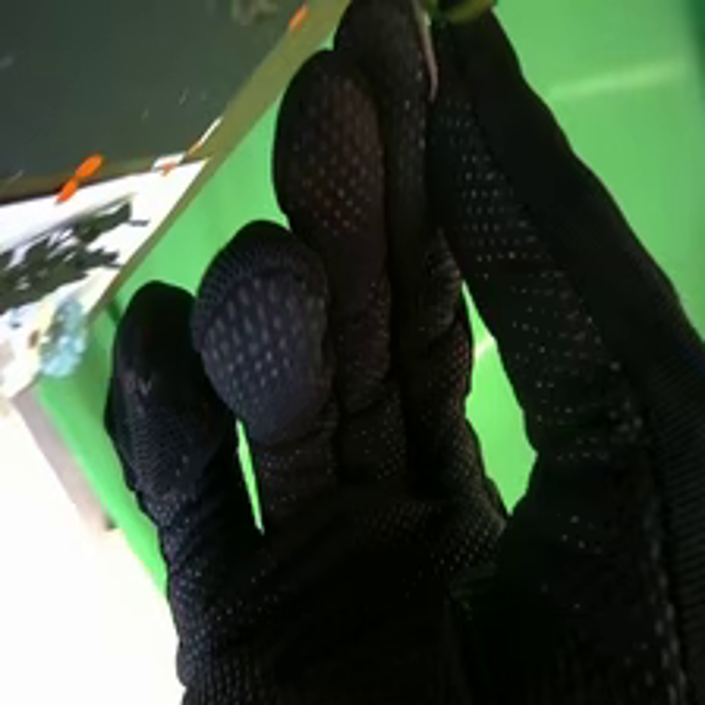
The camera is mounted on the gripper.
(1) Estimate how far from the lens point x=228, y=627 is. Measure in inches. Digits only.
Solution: 3.2
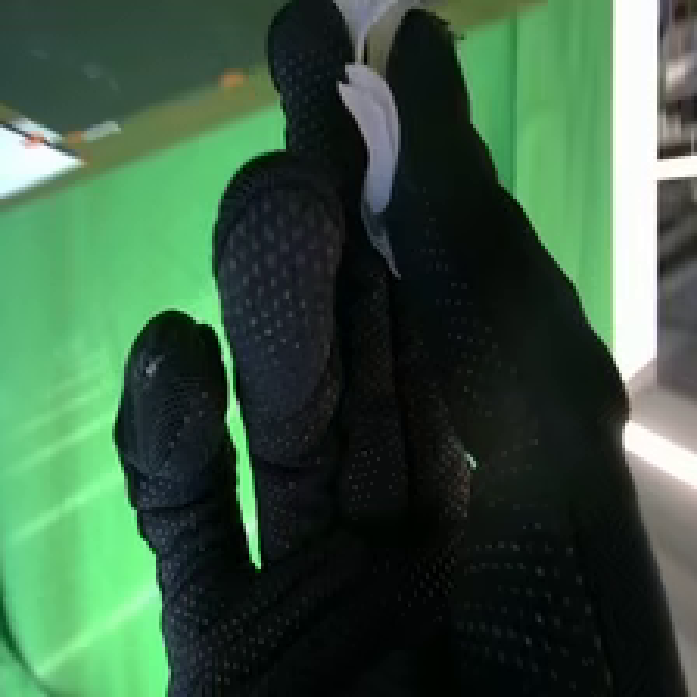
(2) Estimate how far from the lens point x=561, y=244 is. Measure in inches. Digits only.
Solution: 37.7
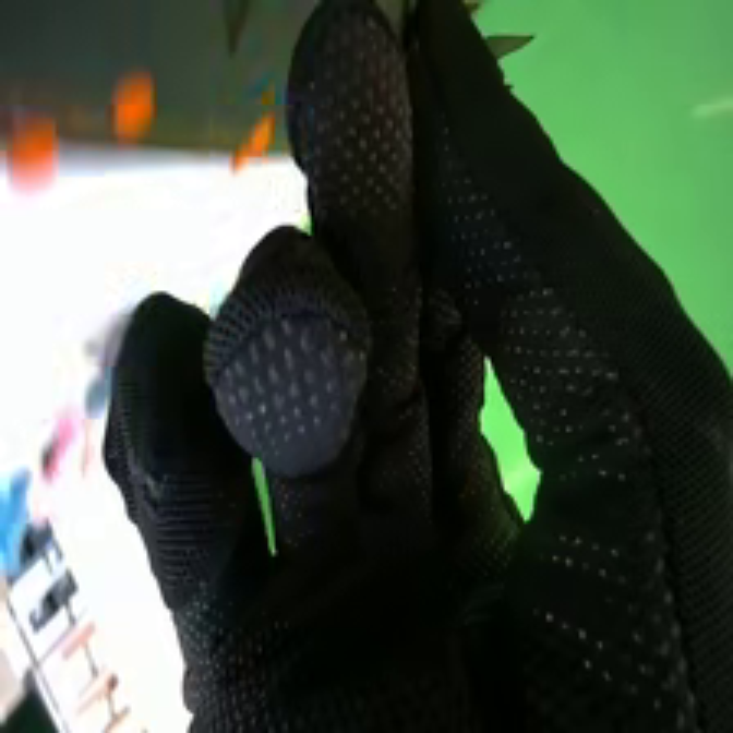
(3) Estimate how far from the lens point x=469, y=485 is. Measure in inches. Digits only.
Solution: 4.0
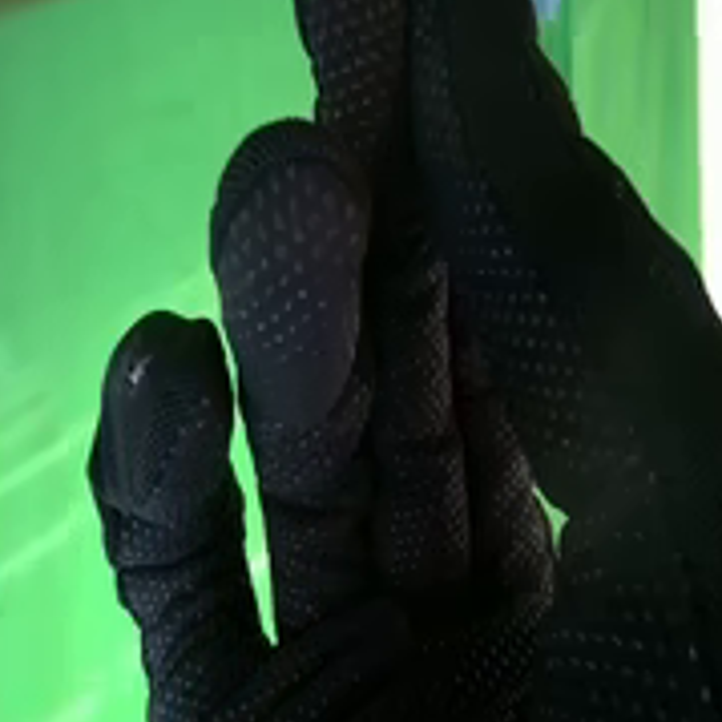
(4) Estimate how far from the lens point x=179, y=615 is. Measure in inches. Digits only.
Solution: 3.9
